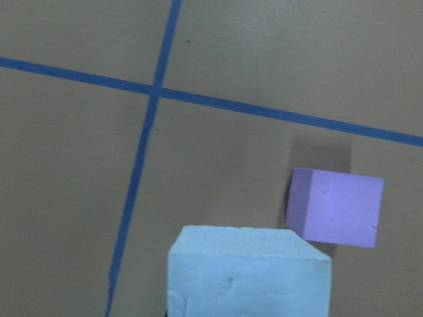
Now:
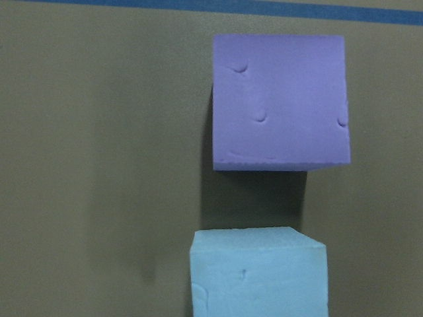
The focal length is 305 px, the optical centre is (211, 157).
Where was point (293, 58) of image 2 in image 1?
[353, 188]
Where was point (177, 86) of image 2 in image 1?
[271, 167]
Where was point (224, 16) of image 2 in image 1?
[306, 125]
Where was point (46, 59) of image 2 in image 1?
[190, 139]
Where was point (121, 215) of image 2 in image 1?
hidden
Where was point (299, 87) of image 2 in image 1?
[354, 204]
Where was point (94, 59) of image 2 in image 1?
[220, 143]
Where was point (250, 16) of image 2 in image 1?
[322, 127]
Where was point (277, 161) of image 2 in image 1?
[337, 242]
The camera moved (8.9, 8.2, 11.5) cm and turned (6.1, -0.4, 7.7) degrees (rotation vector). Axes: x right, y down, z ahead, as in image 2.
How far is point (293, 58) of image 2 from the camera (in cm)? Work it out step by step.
Match in image 1: (353, 188)
Lens distortion: small
With the camera's turn undone = (353, 188) rotated by (-6.1, 0.4, -7.7) degrees = (363, 201)
Shift in y = 201 - 58 = 143 px
Pixels from centre = 201 - 157 = 44 px
Depth = (focal length · move down - pixels from centre · move ahead) / shift = (305 · 8.2 - 44 · 11.5) / 143 = (2501 - 506) / 143 = 1995 / 143 = 14.0 cm
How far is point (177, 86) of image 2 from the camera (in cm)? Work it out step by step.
Match in image 1: (271, 167)
Lens distortion: small
With the camera's turn undone = (271, 167) rotated by (-6.1, 0.4, -7.7) degrees = (277, 191)
Shift in y = 191 - 86 = 105 px
Pixels from centre = 191 - 157 = 34 px
Depth = (focal length · move down - pixels from centre · move ahead) / shift = (305 · 8.2 - 34 · 11.5) / 105 = (2501 - 391) / 105 = 2110 / 105 = 20.1 cm
